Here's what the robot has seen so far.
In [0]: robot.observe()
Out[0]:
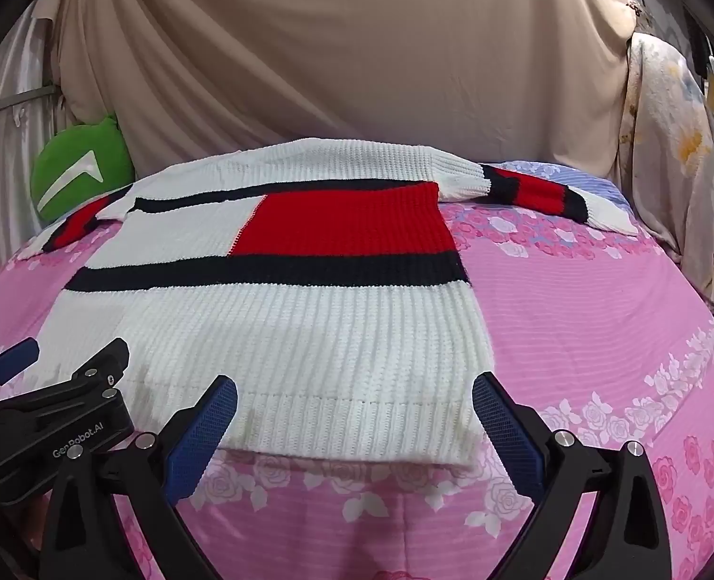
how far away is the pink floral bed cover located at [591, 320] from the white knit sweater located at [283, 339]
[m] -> The distance is about 0.274 m.
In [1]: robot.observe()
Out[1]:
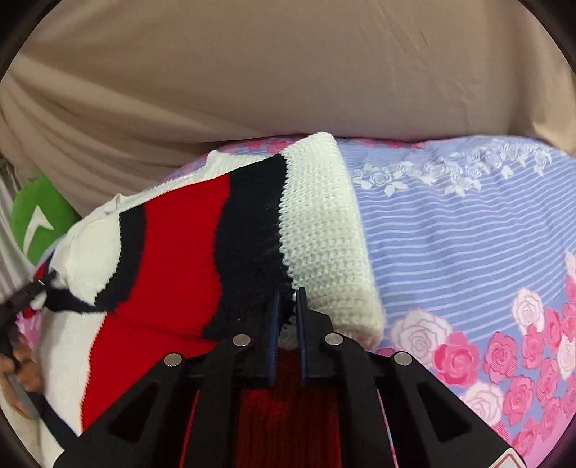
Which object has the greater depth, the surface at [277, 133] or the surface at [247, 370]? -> Looks like the surface at [277, 133].
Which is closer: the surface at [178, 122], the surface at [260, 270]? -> That would be the surface at [260, 270].
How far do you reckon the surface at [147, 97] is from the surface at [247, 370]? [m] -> Straight line: 0.385 m.
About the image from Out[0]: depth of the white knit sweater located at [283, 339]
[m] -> 0.187 m, roughly.
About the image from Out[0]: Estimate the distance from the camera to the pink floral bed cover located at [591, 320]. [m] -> Around 0.210 m.
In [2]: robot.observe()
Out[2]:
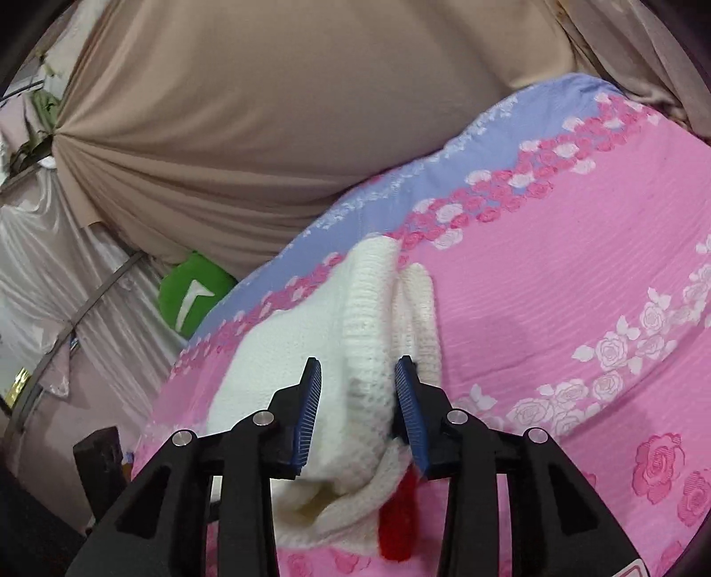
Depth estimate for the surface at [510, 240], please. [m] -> Somewhere near 0.222 m.
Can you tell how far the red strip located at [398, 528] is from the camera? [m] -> I'd estimate 0.123 m.
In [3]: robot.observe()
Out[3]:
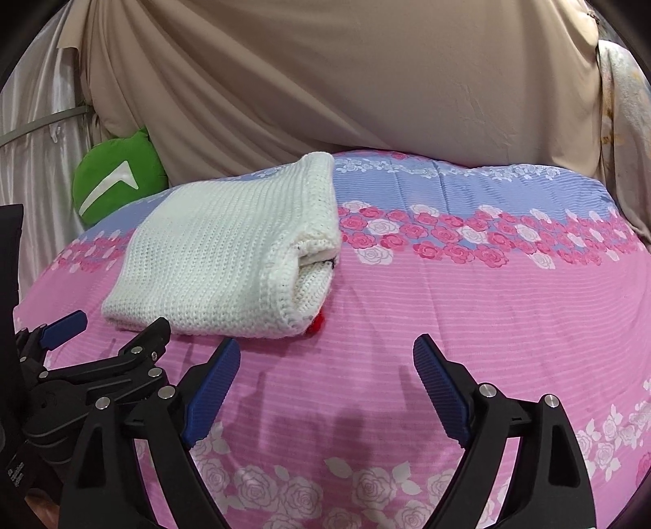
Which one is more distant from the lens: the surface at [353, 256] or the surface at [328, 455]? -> The surface at [353, 256] is farther.
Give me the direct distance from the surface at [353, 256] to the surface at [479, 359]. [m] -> Close to 0.154 m.
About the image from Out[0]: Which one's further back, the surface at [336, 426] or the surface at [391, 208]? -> That's the surface at [391, 208].
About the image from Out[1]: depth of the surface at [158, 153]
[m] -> Its depth is about 0.357 m.
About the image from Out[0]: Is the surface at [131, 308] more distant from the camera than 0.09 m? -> yep
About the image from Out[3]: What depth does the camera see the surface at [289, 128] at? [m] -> It's roughly 0.516 m from the lens.
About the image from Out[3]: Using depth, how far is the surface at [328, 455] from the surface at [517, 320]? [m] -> About 0.177 m, straight-line.
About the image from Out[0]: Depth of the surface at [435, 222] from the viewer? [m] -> Depth: 0.308 m.
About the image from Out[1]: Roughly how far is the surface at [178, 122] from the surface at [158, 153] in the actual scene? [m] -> Straight line: 0.101 m.
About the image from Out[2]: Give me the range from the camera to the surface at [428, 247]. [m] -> Estimated at 0.306 m.
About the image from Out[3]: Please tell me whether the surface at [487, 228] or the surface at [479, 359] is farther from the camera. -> That's the surface at [487, 228].
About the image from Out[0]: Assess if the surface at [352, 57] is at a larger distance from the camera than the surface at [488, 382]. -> yep
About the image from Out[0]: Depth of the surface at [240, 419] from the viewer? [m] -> It's roughly 0.140 m from the lens.
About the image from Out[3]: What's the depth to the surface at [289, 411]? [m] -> Around 0.139 m.
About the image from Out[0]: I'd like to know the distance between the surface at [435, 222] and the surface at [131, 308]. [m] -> Best guess: 0.320 m.
